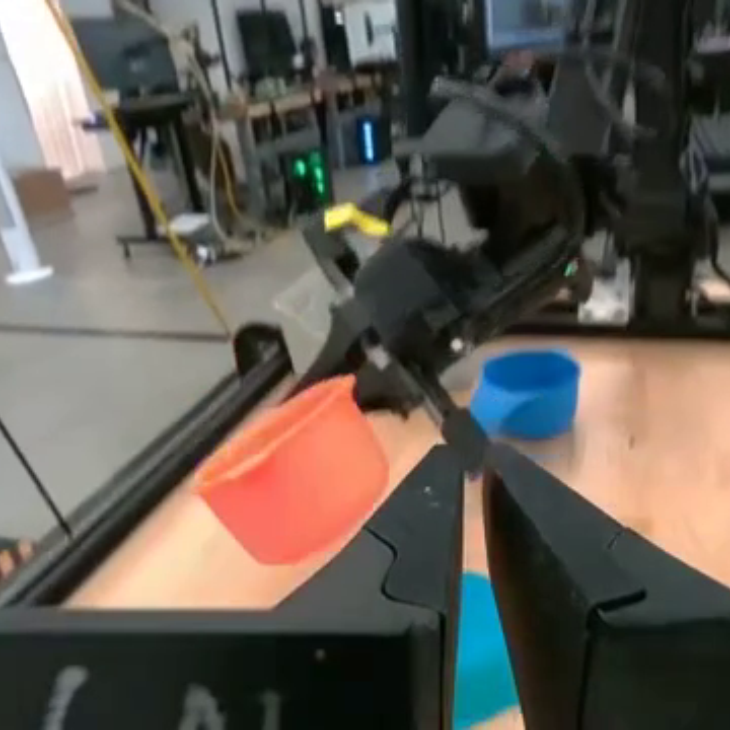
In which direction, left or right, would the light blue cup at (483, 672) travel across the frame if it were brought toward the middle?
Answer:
Left.
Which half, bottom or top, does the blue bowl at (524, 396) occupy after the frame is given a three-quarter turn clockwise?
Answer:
Top.
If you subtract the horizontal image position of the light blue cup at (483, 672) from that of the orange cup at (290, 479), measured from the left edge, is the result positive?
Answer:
No.
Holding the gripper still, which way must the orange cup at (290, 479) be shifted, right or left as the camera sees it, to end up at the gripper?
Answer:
Right.
